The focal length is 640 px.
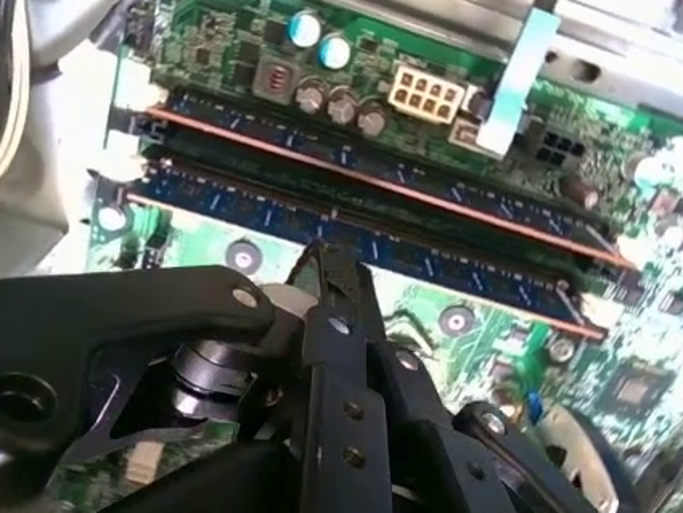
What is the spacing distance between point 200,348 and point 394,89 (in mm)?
103

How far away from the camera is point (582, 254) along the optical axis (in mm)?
196

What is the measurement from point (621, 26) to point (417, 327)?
4.33 inches

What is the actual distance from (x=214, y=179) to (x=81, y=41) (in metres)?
0.058

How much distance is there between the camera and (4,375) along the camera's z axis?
0.067 m

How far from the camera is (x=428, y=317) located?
0.709 ft

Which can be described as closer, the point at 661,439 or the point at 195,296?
the point at 195,296

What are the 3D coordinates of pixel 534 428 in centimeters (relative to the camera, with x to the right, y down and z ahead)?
(6.4, 5.8, 21.1)

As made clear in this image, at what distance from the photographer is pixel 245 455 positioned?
80mm

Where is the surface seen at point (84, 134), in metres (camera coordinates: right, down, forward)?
(-0.081, -0.038, 0.199)

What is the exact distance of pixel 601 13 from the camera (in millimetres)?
194

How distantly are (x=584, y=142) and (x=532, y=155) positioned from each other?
0.066 ft

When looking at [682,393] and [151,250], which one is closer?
[151,250]

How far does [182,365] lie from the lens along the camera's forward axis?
0.102 meters

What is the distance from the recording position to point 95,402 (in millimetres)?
88

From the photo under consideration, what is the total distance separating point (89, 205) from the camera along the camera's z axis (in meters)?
0.207

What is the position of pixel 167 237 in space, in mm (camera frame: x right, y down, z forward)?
(-56, -6, 203)

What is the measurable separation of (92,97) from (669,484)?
0.248 metres

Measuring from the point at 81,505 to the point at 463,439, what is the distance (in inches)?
8.24

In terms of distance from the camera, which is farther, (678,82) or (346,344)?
(678,82)

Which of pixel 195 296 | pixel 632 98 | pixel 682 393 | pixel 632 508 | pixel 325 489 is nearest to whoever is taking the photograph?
pixel 325 489

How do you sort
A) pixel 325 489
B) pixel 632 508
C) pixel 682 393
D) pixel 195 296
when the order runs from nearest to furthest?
pixel 325 489 → pixel 195 296 → pixel 632 508 → pixel 682 393

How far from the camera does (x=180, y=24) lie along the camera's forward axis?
0.179 metres
